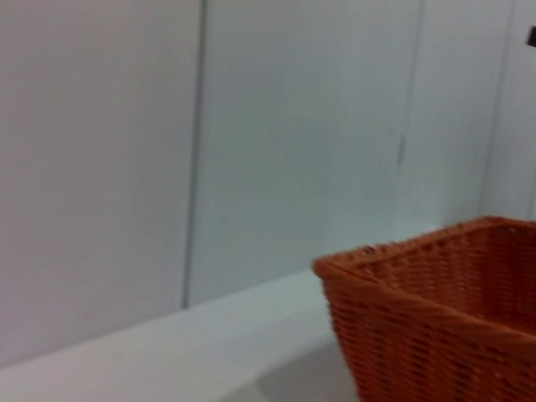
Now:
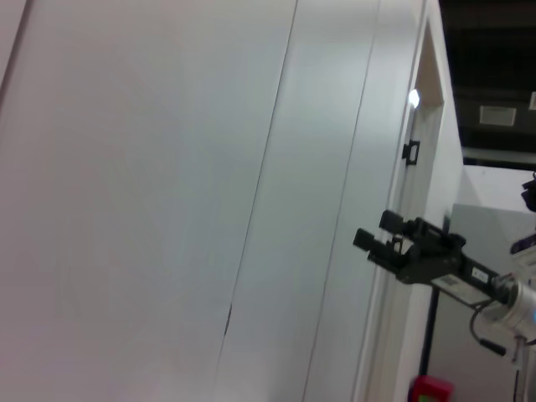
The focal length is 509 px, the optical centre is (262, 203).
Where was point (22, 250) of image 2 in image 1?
[235, 102]
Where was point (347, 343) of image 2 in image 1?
[523, 162]
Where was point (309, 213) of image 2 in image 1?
[475, 32]
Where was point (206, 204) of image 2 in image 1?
[371, 40]
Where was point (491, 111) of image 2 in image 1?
out of view
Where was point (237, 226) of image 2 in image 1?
[402, 57]
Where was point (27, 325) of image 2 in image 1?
[248, 160]
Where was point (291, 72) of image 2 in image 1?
out of view
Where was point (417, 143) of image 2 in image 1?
out of view
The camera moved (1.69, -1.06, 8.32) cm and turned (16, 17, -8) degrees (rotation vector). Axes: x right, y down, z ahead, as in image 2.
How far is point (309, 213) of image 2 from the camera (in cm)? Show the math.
Same point in image 1: (475, 32)
Lens distortion: small
Without the rotation = (475, 32) rotated by (-16, -17, 8) degrees = (317, 205)
Disparity in x = 317 - 309 = 8 px, too small to triangulate
Estimated depth: about 82.6 cm
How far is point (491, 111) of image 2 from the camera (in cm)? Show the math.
Same point in image 1: out of view, so can't triangulate
Estimated depth: about 342.4 cm
